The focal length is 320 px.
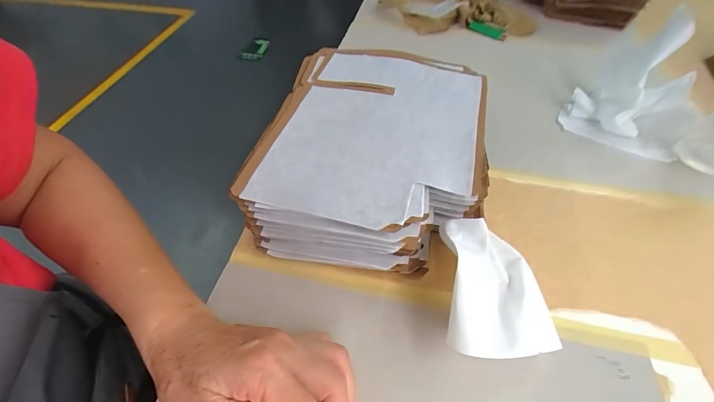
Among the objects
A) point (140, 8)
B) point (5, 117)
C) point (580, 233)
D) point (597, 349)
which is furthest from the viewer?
point (140, 8)

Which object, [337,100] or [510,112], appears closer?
[337,100]

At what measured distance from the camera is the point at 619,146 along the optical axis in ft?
1.30

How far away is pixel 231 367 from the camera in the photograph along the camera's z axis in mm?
188

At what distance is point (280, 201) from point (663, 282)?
35.7 centimetres

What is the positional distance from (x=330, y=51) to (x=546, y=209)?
31.4 cm

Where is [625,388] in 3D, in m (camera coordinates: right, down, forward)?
(0.203, 0.142, 0.241)

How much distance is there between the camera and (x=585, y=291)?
29.2cm

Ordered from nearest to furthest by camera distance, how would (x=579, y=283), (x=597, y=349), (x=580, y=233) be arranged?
(x=597, y=349), (x=579, y=283), (x=580, y=233)

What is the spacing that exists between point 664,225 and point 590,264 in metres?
0.11

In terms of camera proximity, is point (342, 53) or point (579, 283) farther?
point (342, 53)

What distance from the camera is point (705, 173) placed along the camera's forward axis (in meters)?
0.37

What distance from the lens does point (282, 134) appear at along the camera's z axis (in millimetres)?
304

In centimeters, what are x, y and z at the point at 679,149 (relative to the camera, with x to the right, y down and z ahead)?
(40.3, -6.5, 39.8)

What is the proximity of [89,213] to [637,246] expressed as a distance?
20.02 inches

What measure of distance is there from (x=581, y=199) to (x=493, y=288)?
19.3 cm

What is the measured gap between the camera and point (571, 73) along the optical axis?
0.60 meters

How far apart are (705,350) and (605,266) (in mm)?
87

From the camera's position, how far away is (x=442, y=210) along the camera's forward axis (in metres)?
0.29

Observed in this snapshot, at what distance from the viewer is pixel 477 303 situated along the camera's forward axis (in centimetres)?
23.7

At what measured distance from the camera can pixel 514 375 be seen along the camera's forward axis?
0.25m

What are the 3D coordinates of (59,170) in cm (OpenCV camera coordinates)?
(-25.5, -2.6, 27.3)
